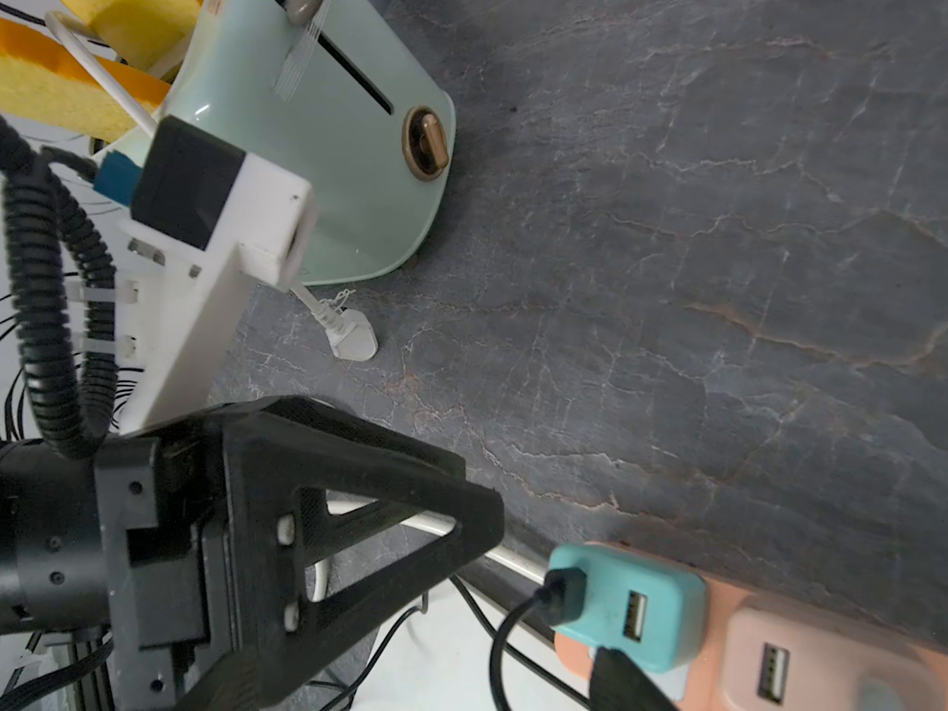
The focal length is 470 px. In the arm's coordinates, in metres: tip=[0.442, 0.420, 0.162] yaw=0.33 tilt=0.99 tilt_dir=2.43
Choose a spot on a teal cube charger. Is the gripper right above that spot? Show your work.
Teal cube charger: pixel (644, 613)
Spot straight below the gripper: (508, 654)
Gap right in the picture ≈ 0.024 m
Gap up in the picture ≈ 0.009 m
Picture right, in the arm's axes = (cos(yaw), sin(yaw)) = (cos(0.33), sin(0.33)) = (0.946, 0.324)
Picture up, in the arm's axes = (-sin(yaw), cos(yaw)) = (-0.324, 0.946)
Move = gap right * picture right + gap up * picture up = 0.024 * (0.946, 0.324) + 0.009 * (-0.324, 0.946) = (0.020, 0.016) m
New position = tip + move = (0.442, 0.420) + (0.020, 0.016) = (0.462, 0.436) m
Distance to move = sqrt(0.020^2 + 0.016^2) = 0.026 m
Lined up (within 0.02 m)? 0.026 >= 0.02, so no
